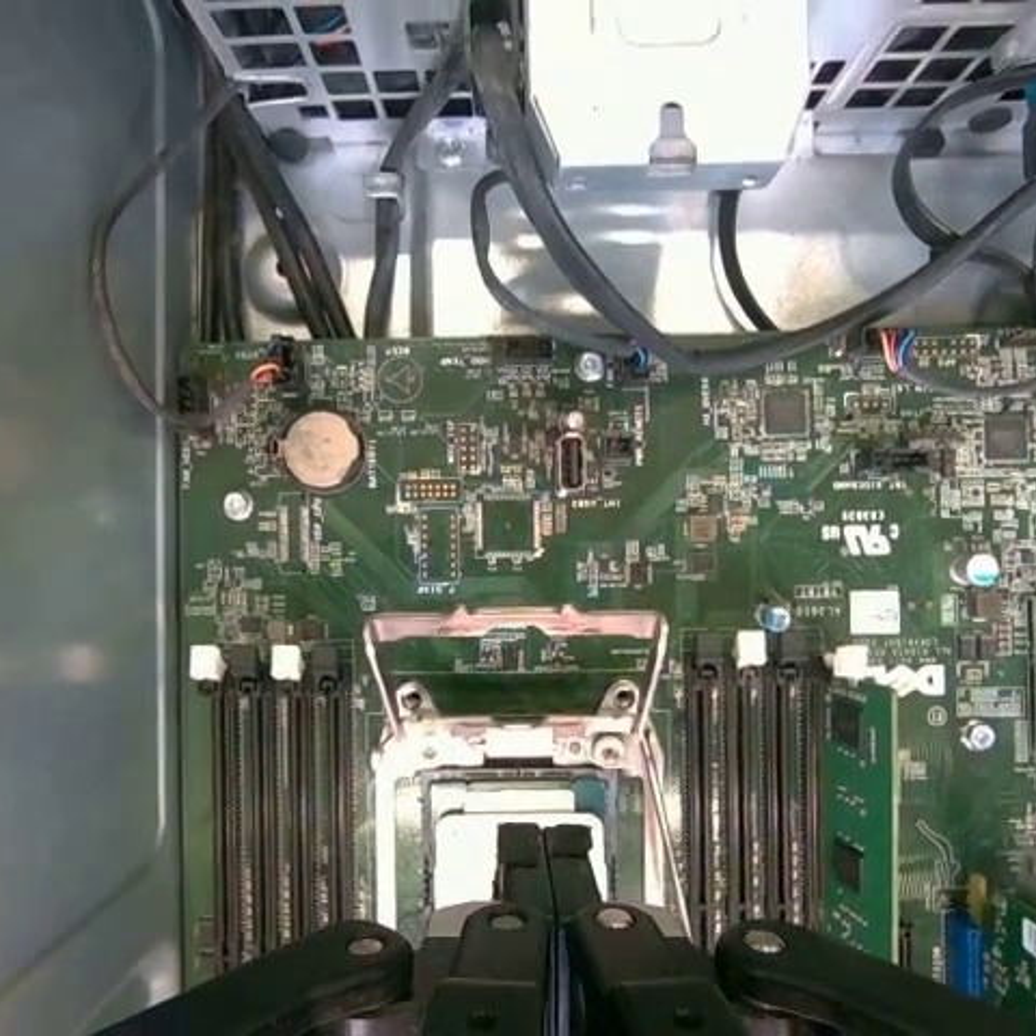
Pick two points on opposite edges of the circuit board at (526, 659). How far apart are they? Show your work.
Actual size ≈ 21.6 cm
Endpoints: (191, 660), (1030, 658)
Size in the image = √((1030 − 191)² + (660 − 658)²) = 839 px
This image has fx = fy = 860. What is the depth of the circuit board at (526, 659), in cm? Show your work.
Distance from the camera = focal length × actual size / size in the image = 860 × 21.6 / 839 = 22.1 cm
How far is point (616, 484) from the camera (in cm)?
22.7
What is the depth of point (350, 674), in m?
0.227
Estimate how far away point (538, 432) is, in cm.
22.8
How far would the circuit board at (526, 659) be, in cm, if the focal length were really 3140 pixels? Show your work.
Distance from the camera = focal length × actual size / size in the image = 3140 × 21.6 / 839 = 80.8 cm
